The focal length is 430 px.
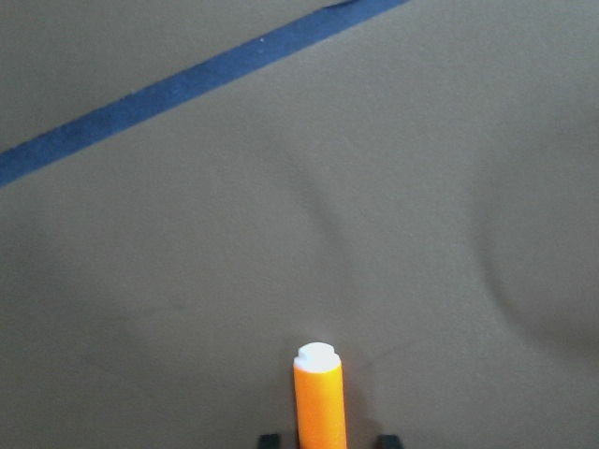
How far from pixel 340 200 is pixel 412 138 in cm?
3.3

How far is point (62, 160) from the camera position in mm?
144

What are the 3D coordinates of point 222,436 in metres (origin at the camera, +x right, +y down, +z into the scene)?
(-0.027, 0.073, 0.150)

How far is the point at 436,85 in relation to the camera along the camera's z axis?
15.3 centimetres

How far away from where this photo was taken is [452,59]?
0.153 metres

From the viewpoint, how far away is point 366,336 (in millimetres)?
153

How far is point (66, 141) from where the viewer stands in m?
0.144

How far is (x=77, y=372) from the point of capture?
5.75 inches

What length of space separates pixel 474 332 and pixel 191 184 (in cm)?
11.3

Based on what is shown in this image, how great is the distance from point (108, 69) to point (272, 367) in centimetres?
11.5

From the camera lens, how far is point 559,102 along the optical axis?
0.156 metres

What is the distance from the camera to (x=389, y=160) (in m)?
0.152

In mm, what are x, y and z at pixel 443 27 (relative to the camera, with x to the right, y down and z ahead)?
(50, -70, 152)

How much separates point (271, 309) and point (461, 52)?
11.2 cm

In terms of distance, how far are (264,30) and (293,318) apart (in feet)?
0.326

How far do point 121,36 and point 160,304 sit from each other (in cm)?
9.1

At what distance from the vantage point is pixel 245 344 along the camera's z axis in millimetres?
150

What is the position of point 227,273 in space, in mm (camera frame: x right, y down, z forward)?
(-25, 16, 149)
